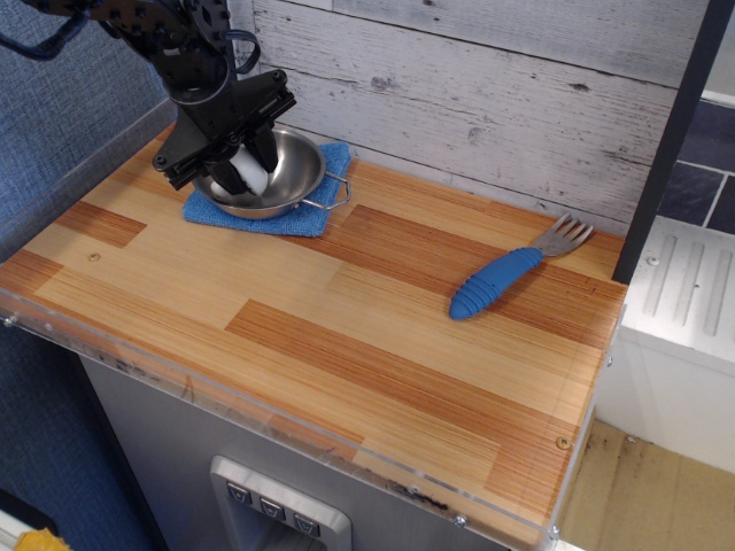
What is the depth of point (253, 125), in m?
0.46
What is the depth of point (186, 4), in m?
0.34
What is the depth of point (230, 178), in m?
0.47
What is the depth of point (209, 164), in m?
0.45
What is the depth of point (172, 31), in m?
0.38
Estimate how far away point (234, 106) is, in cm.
42.9
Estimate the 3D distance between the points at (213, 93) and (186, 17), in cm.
5.8
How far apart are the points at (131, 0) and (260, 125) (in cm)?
15.8
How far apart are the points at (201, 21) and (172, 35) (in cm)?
2.9
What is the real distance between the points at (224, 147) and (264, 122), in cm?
3.1
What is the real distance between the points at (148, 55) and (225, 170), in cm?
9.7
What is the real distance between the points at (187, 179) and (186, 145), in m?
0.03
